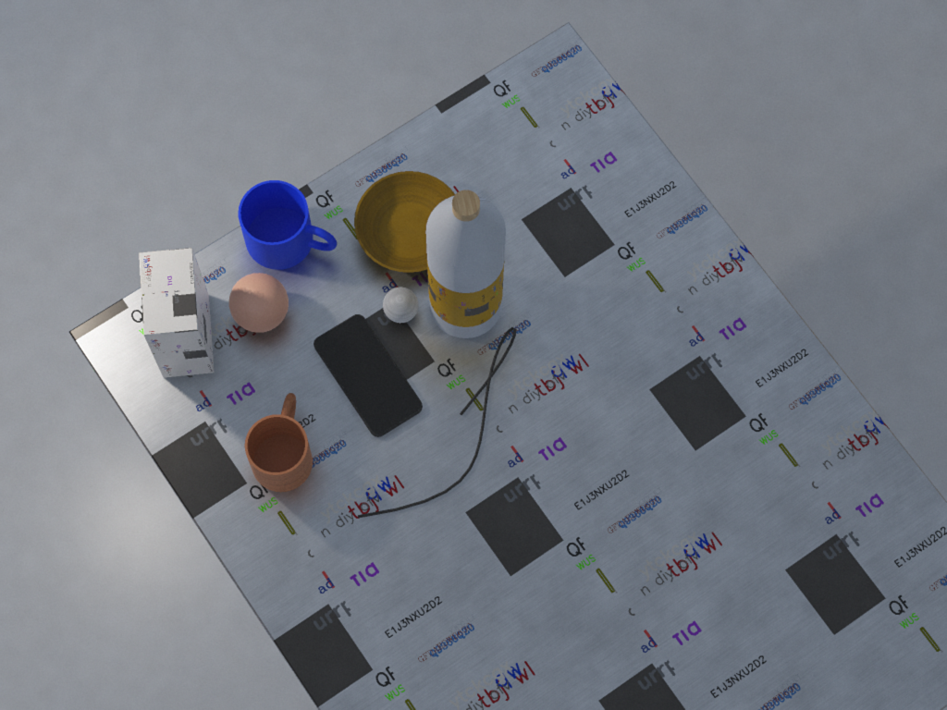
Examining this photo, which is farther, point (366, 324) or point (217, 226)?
point (217, 226)

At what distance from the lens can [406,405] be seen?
7.711 ft

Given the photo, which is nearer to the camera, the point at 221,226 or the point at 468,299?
the point at 468,299

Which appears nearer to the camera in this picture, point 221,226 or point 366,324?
point 366,324

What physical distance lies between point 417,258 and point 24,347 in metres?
0.873

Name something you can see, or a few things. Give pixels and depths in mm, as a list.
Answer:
- bowl (399,218): 2432 mm
- mug (279,449): 2336 mm

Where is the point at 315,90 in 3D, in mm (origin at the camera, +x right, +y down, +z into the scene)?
(-252, -423, 3164)

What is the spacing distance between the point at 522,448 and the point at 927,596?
498 mm

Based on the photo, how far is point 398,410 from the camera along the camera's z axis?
2.348 metres

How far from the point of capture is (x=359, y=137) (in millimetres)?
3138

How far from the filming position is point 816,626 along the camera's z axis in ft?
7.466

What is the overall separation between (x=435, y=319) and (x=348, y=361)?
116mm

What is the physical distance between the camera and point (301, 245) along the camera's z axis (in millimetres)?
2376

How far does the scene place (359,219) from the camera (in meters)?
2.405

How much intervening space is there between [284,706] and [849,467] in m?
0.955

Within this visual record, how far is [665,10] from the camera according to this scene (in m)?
3.213

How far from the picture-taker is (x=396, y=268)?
2.380 meters

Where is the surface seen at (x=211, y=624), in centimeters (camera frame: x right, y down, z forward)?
(-38.2, 39.3, 288.6)
